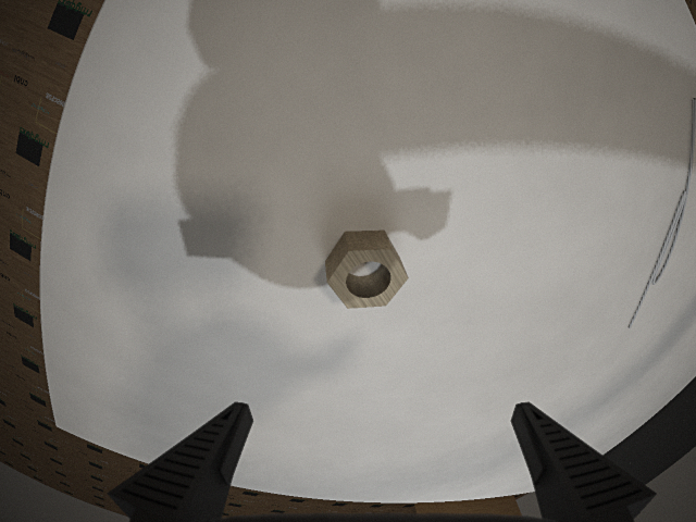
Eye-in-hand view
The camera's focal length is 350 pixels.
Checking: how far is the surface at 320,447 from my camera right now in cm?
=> 27.6 cm
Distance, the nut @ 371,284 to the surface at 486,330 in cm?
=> 9.6 cm
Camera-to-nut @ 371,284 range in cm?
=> 16.8 cm
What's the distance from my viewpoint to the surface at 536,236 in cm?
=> 17.2 cm
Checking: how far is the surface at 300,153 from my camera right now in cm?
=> 13.6 cm
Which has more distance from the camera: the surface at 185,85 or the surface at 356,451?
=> the surface at 356,451
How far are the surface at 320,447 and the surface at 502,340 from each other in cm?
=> 18.1 cm
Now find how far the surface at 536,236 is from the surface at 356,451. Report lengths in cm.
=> 24.4 cm
